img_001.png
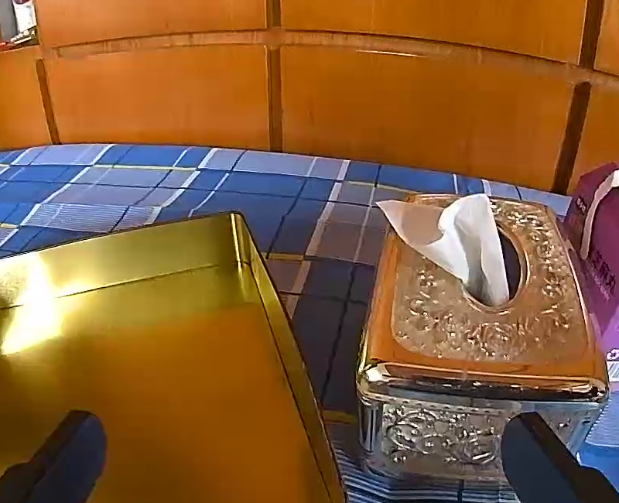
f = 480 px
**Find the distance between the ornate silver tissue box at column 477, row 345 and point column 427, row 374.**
1.0 inches

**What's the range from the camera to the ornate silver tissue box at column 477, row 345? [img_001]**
7.7 inches

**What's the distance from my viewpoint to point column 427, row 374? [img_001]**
7.6 inches

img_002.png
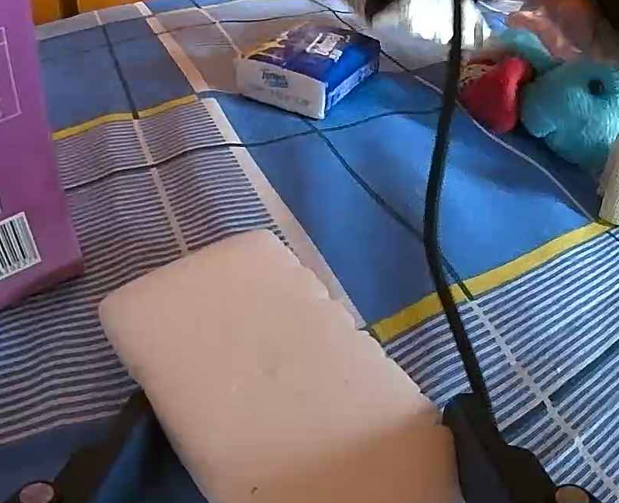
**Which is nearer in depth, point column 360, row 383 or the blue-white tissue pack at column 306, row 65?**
Point column 360, row 383

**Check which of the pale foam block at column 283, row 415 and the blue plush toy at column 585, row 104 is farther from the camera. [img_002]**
The blue plush toy

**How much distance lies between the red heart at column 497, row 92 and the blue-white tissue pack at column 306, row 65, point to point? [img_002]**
3.9 inches

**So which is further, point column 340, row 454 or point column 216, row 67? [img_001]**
Point column 216, row 67

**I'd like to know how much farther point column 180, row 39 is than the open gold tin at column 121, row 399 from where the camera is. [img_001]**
10.9 inches

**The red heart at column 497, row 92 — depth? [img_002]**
8.9 inches

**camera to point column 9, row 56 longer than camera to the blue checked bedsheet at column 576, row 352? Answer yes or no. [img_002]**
No

